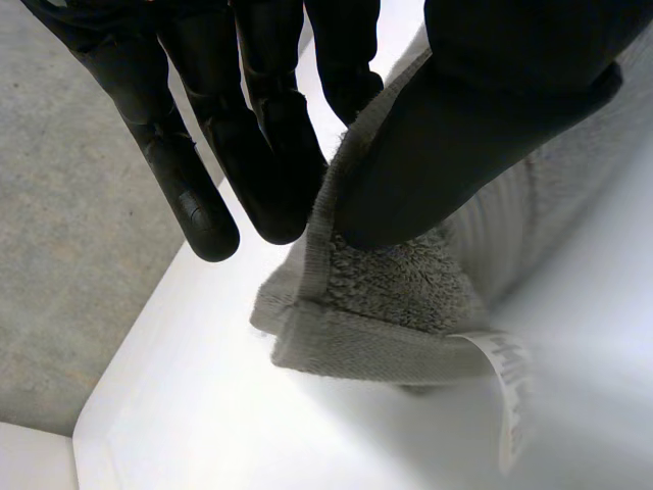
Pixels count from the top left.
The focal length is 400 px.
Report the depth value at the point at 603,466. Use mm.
160 mm

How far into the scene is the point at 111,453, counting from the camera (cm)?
49.1 cm

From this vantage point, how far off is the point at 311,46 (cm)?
80.3 cm

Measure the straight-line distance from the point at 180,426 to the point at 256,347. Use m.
0.124 m

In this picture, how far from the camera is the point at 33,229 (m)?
0.589 m

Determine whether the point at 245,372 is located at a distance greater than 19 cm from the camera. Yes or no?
Yes

